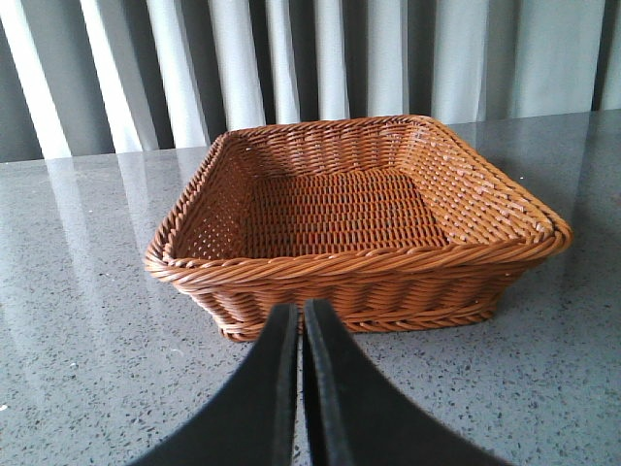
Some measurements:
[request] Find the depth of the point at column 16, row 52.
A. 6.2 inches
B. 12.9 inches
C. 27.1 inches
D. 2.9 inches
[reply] C. 27.1 inches
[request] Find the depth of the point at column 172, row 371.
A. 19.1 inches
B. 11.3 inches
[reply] B. 11.3 inches
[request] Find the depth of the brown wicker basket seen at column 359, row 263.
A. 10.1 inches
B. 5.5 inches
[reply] A. 10.1 inches
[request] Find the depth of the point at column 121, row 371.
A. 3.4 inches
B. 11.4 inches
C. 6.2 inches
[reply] B. 11.4 inches
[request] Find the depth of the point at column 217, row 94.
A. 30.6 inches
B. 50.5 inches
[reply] A. 30.6 inches
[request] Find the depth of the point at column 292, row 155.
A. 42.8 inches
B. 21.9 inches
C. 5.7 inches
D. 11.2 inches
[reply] B. 21.9 inches
